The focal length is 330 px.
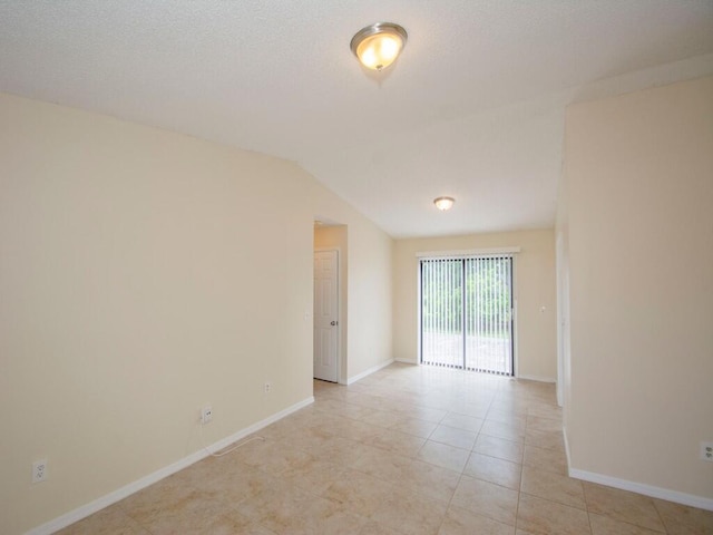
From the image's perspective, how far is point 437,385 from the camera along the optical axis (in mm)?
5008

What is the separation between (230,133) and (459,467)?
3436 millimetres

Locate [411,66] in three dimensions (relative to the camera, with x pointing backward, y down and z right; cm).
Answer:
(-204, -123, 34)

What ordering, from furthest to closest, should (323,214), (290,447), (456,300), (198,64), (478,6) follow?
(456,300)
(323,214)
(290,447)
(198,64)
(478,6)

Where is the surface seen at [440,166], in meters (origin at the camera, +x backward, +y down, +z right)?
(-3.66, -1.11, 0.93)

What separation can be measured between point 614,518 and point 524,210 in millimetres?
3550

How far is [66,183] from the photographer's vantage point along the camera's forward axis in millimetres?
2141

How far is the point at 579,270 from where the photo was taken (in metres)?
2.53

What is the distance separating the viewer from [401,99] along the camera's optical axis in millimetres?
2438

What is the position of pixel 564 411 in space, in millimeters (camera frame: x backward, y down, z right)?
(-3443, 1495, 2153)

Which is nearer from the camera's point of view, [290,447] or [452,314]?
[290,447]

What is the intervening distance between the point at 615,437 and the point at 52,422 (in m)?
3.79

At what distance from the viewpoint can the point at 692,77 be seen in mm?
2219

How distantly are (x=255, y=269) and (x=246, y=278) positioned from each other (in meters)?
0.15

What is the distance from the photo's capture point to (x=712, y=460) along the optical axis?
2.18m

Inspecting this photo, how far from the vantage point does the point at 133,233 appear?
8.09 ft

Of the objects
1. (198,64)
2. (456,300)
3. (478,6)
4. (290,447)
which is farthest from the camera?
(456,300)

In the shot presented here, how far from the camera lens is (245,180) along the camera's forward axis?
3.37m

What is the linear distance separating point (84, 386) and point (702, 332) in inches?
162

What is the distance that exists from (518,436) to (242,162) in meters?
3.89

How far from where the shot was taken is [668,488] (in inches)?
89.4

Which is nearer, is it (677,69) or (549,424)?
(677,69)

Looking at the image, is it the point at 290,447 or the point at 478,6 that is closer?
the point at 478,6
